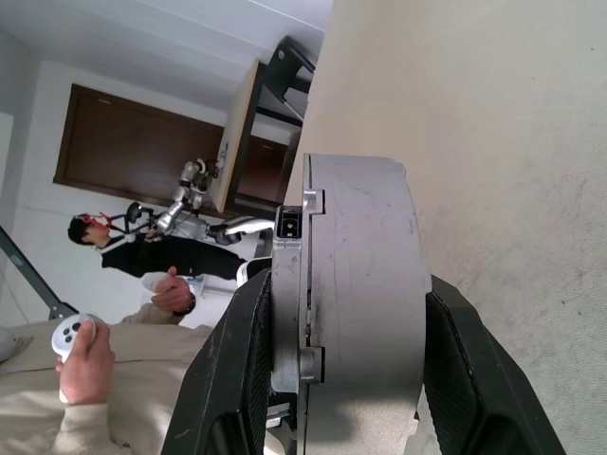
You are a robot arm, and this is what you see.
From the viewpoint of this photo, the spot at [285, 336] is 8.3 centimetres away.
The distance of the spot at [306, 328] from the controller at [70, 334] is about 60.3 centimetres.
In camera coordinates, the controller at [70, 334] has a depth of 55.3 centimetres.
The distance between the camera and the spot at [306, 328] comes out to 7.8 centimetres.
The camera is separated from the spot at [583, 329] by 17.6 centimetres.
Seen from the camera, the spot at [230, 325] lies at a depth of 7.4 centimetres.
